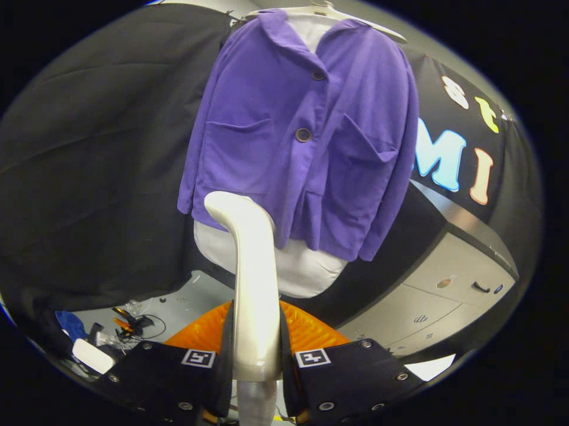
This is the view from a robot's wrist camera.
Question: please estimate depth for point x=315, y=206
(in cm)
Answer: I'd say 28.1 cm.

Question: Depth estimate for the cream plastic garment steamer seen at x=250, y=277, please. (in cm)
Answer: Its depth is about 11.8 cm.

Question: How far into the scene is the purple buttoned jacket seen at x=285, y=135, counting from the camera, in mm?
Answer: Maybe 269 mm.

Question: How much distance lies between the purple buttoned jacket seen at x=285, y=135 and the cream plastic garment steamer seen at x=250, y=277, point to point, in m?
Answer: Approximately 0.237 m.

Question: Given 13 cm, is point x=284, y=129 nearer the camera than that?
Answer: No.

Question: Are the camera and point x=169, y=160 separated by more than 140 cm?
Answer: No.

